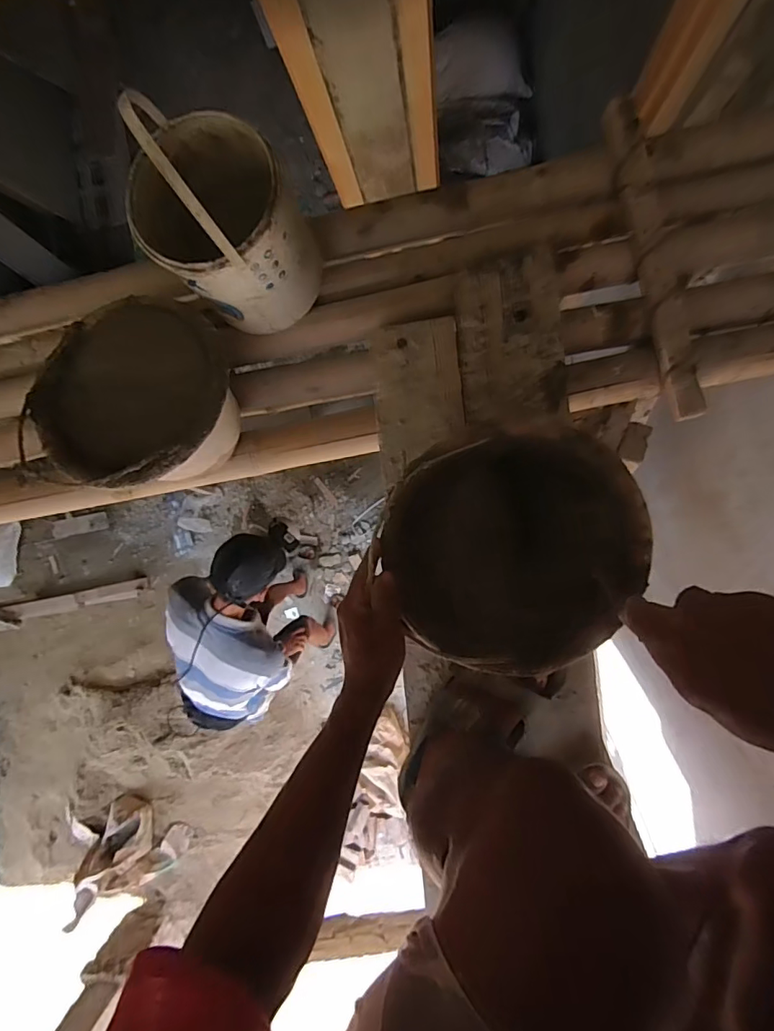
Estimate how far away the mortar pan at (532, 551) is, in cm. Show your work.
Edge pixels: (379, 548), (653, 548)
Actual size ≈ 28.4 cm
Apparent size = 653 - 379 = 274 px
Focal length ≈ 500 px
Distance = focal length · actual size / apparent size = 500 · 28.4 / 274 = 51.8 cm
